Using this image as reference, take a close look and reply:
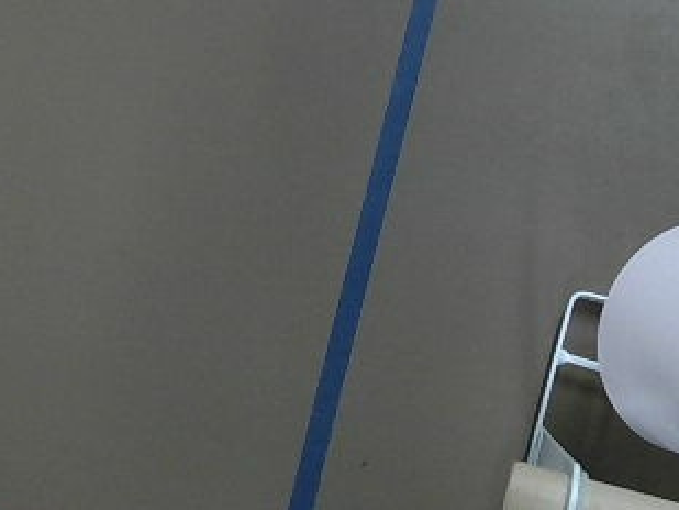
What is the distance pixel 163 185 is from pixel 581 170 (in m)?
0.172

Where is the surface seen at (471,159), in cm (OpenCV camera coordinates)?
(5.4, -3.9, 41.4)

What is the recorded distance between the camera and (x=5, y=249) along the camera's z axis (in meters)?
0.440

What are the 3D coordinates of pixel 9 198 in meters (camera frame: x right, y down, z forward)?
(-0.135, -0.023, 0.442)

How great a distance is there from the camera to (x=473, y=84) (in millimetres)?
418

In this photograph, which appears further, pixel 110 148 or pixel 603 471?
pixel 110 148

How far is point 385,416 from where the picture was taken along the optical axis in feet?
1.332

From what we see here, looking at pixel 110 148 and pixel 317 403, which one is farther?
pixel 110 148

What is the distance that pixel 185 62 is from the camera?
1.439 ft

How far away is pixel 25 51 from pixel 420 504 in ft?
0.823

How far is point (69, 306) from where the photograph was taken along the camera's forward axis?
17.02 inches

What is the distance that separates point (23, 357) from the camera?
432 millimetres

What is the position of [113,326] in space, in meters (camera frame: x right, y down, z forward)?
(-0.091, 0.029, 0.428)

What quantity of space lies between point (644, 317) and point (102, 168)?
0.246 meters

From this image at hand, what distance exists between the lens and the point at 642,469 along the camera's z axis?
1.270 feet

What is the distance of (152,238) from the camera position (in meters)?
0.431

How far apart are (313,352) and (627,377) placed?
156mm

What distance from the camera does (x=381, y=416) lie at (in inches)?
16.00

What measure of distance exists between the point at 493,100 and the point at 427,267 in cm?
7.4

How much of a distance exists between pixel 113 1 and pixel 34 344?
5.79 inches

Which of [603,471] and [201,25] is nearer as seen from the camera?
[603,471]
